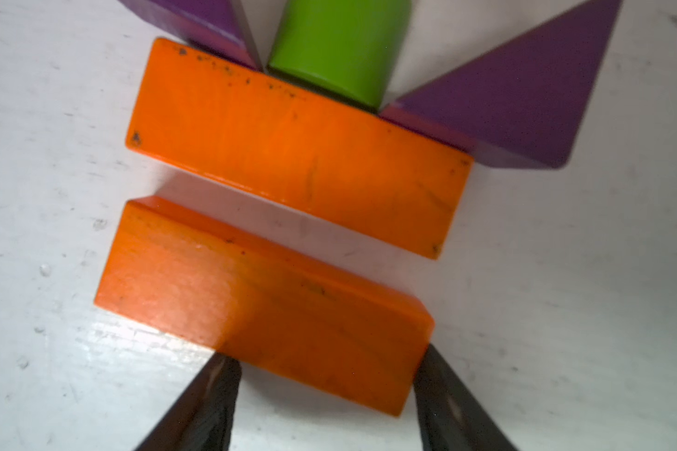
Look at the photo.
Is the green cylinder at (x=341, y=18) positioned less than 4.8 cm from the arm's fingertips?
nope
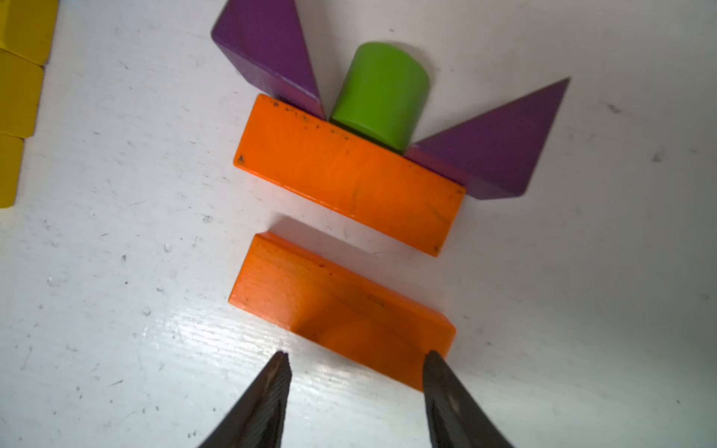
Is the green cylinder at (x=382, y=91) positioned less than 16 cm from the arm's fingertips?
yep
